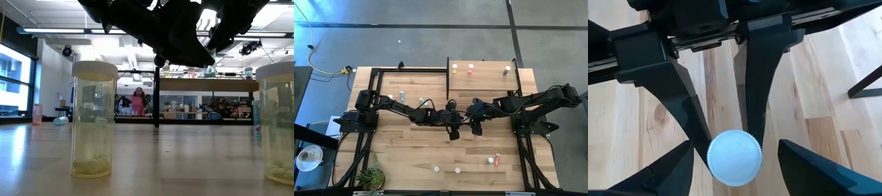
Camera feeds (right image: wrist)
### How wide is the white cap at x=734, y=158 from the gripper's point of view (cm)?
Looks like 2.7 cm.

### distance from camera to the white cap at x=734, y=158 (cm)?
Close to 9.6 cm.

